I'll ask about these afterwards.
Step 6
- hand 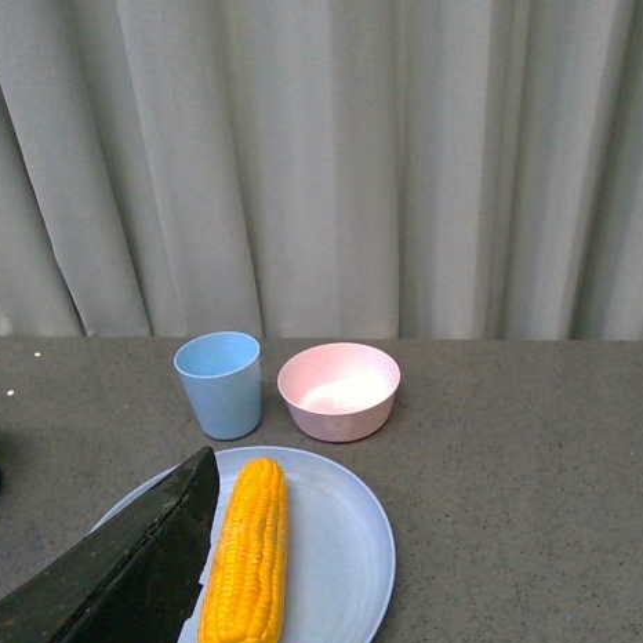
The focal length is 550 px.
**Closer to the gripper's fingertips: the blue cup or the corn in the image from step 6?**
the corn

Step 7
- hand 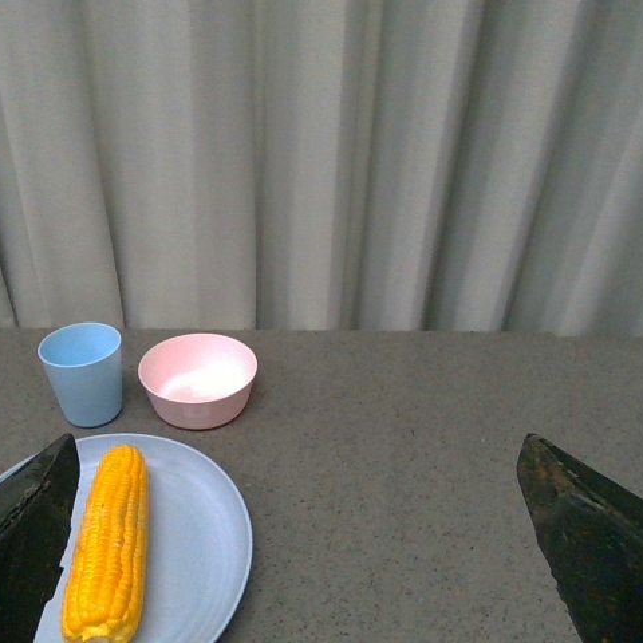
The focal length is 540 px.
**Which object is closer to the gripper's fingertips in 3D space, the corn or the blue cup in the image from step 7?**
the corn

